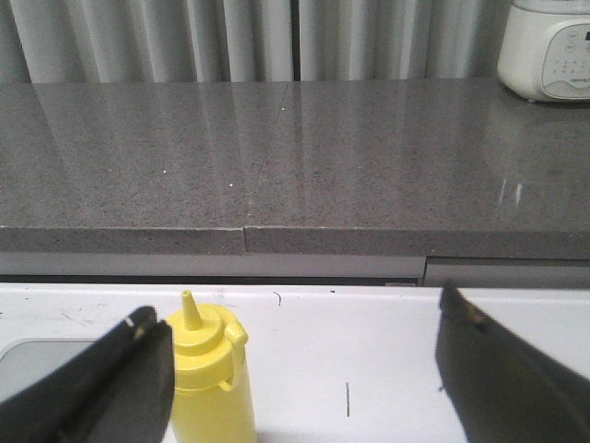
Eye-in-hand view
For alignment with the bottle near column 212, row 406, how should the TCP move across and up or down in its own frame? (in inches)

Left by 2.3 inches; down by 6.3 inches.

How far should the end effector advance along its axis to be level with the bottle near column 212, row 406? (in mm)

145 millimetres.

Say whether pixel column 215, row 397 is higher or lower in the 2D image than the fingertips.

Lower.

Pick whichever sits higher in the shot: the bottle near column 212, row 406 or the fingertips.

The fingertips.

